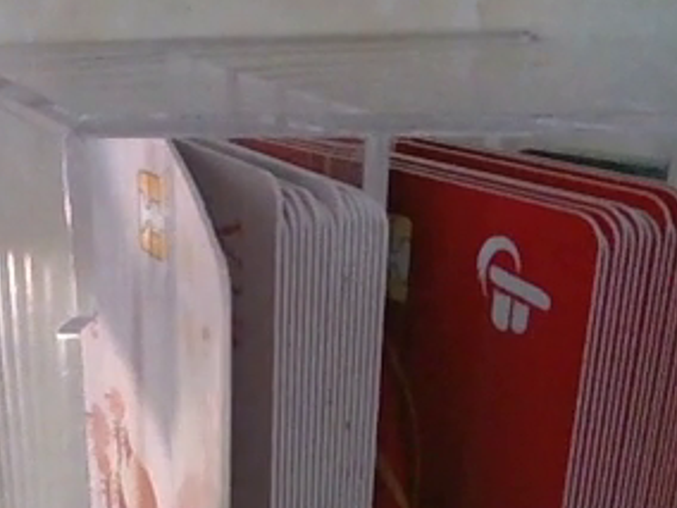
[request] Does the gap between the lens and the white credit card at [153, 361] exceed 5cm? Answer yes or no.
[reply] yes
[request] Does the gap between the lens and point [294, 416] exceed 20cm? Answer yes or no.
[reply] no
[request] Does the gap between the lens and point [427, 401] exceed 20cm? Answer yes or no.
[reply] no
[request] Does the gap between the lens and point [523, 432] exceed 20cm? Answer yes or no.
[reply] no
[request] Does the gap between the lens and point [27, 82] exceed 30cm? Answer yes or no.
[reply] no
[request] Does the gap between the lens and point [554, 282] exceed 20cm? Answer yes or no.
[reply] no
